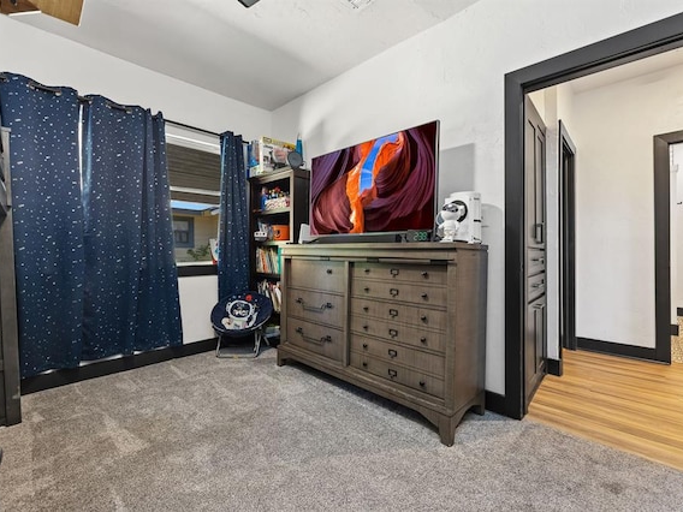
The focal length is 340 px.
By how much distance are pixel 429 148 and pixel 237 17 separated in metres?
1.59

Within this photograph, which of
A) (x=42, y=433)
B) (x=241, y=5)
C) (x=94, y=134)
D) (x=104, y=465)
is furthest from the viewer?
(x=94, y=134)

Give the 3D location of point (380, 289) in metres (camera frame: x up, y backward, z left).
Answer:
(-0.21, -2.13, -0.25)

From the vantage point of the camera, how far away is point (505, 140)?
6.65 feet

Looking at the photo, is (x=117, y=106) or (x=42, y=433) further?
(x=117, y=106)

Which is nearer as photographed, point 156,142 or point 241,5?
point 241,5

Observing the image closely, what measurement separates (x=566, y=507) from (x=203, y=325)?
3011mm

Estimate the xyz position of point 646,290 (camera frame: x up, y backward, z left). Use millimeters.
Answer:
(-304, -2963, -2718)

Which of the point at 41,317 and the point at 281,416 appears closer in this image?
the point at 281,416

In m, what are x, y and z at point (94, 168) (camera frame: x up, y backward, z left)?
(0.66, -2.64, 1.88)

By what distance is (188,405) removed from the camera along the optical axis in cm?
217

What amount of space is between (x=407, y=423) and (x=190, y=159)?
9.91 feet

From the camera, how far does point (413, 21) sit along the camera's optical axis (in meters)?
2.33

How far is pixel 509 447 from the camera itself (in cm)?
168

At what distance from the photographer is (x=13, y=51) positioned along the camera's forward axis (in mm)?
2375

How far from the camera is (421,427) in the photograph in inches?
74.1

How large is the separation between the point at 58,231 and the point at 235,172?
1.51 meters

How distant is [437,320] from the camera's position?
1839mm

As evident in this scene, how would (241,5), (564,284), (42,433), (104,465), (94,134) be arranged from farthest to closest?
(564,284) > (94,134) > (241,5) > (42,433) > (104,465)

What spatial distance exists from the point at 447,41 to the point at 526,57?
573mm

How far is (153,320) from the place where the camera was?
2.94m

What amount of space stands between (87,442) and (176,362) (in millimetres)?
1261

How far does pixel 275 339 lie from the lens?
353 centimetres
